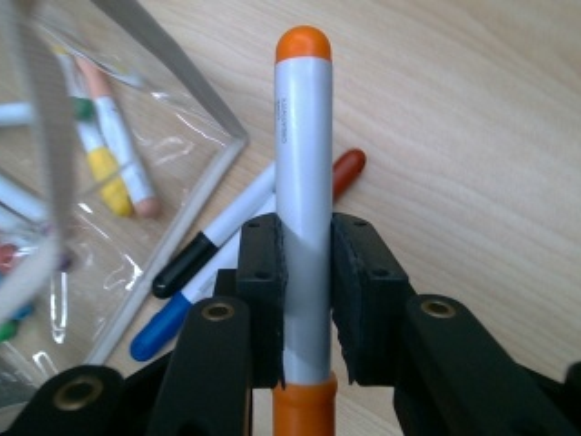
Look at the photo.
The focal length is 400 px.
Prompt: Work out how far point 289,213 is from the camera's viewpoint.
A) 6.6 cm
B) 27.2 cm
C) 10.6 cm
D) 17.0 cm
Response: C

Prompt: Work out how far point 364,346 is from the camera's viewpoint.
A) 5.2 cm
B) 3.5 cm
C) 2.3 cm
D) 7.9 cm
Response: D

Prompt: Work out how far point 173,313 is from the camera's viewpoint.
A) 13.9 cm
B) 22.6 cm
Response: B

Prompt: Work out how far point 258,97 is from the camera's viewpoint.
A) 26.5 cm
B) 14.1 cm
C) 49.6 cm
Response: A

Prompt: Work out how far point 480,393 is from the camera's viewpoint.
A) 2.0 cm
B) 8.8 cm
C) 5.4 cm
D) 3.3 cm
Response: C

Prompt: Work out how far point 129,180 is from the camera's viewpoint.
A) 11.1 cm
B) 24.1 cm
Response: B

